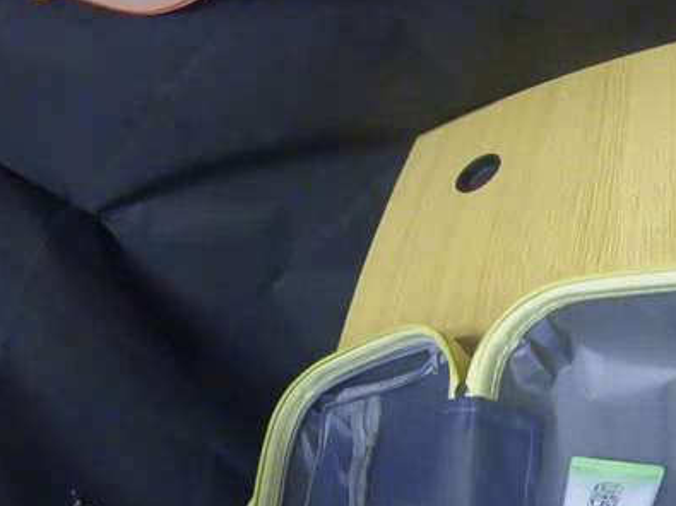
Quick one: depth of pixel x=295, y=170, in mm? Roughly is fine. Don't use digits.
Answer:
seven hundred forty-eight millimetres
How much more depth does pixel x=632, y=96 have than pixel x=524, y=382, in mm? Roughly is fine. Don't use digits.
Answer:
one hundred fifty-four millimetres
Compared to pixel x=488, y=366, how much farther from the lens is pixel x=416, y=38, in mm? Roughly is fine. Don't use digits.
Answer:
two hundred thirty-nine millimetres
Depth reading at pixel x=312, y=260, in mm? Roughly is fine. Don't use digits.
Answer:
eight hundred fifty-eight millimetres
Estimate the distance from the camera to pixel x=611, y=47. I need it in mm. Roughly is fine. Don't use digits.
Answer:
four hundred ninety-seven millimetres
